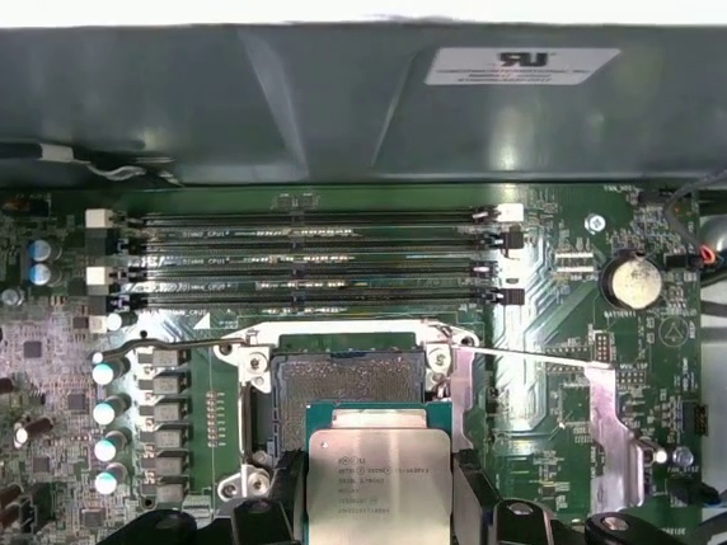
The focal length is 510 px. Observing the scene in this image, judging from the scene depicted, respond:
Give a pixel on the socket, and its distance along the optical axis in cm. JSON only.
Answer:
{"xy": [348, 386], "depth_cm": 19.4}

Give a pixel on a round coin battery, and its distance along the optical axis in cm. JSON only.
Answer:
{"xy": [631, 280], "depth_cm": 19.8}

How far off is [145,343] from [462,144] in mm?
137

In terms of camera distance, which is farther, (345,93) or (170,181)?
(170,181)

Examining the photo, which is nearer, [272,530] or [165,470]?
[272,530]

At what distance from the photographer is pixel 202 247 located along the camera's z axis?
0.629ft

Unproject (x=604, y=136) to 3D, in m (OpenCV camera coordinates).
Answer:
(0.066, -0.037, 0.138)

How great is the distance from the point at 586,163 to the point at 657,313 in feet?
0.25

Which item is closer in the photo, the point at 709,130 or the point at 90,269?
the point at 709,130

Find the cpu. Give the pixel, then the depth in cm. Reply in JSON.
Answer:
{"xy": [379, 496], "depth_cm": 14.8}

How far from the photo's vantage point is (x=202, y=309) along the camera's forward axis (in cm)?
19.3

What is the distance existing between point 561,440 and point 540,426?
0.033ft

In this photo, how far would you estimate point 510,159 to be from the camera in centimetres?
16.7

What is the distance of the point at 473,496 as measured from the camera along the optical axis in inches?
4.90

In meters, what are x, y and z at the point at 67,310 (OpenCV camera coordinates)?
(-0.114, 0.015, 0.190)

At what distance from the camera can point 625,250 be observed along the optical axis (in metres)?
0.20

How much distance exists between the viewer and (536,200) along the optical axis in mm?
202

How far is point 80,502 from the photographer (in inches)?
7.53

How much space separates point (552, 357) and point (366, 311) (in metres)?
0.07

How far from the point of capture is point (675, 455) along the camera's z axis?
20.5cm
